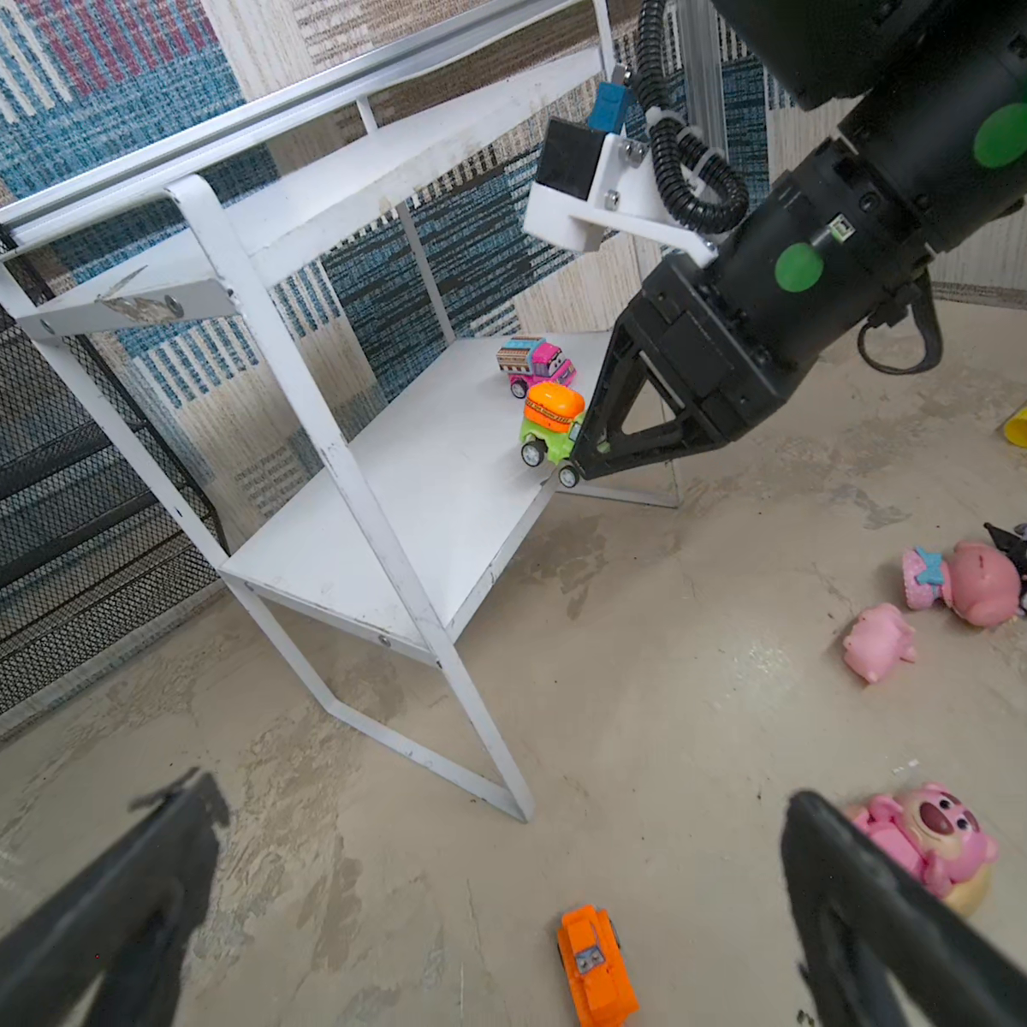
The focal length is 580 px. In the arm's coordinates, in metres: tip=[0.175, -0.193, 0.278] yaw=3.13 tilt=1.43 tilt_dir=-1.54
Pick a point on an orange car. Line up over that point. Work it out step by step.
Orange car: pixel (594, 964)
Where the gripper would land: below the picture
Gap right in the picture: about -0.028 m
Gap up in the picture: about 0.059 m
Picture right, in the arm's axes = (cos(yaw), sin(yaw)) = (cos(3.13), sin(3.13)) = (-1.000, 0.012)
Picture up, in the arm's axes = (-sin(yaw), cos(yaw)) = (-0.012, -1.000)
Move = gap right * picture right + gap up * picture up = -0.028 * (-1.000, 0.012) + 0.059 * (-0.012, -1.000) = (0.027, -0.059) m
New position = tip + move = (0.175, -0.193) + (0.027, -0.059) = (0.202, -0.252) m
Length of the move = sqrt(0.027^2 + (-0.059)^2) = 0.065 m
Lined up already (within 0.02 m)? 0.065 >= 0.02, so no
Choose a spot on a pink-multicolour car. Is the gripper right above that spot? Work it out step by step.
Pink-multicolour car: pixel (534, 364)
Where the gripper would land: below the picture
Gap right in the picture: about 0.009 m
Gap up in the picture: about 0.327 m
Picture right, in the arm's axes = (cos(yaw), sin(yaw)) = (cos(3.13), sin(3.13)) = (-1.000, 0.012)
Picture up, in the arm's axes = (-sin(yaw), cos(yaw)) = (-0.012, -1.000)
Move = gap right * picture right + gap up * picture up = 0.009 * (-1.000, 0.012) + 0.327 * (-0.012, -1.000) = (-0.013, -0.327) m
New position = tip + move = (0.175, -0.193) + (-0.013, -0.327) = (0.162, -0.520) m
Length of the move = sqrt((-0.013)^2 + (-0.327)^2) = 0.327 m
Lined up (within 0.02 m)? 0.327 >= 0.02, so no
